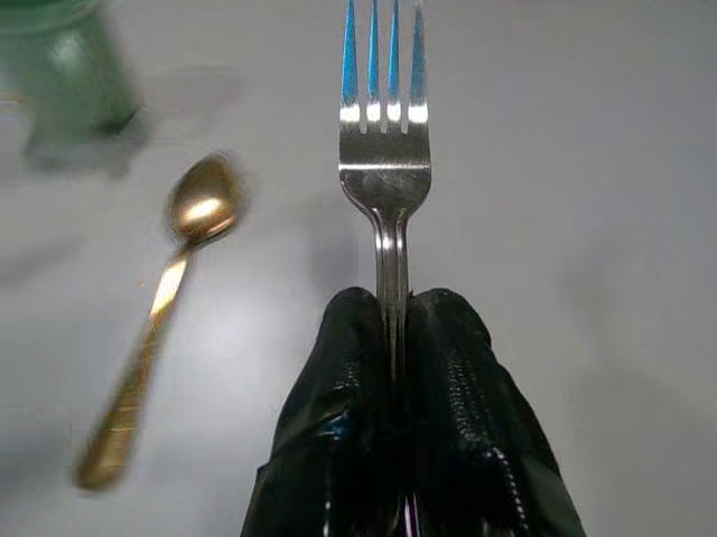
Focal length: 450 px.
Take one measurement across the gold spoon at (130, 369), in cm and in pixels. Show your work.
Physical size ≈ 17.7 cm
Edges: (79, 485), (224, 159)
Size in the image = √((224 − 79)² + (485 − 159)²) = 357 px
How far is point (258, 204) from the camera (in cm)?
26.4
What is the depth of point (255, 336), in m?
0.20
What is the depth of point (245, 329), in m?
0.21
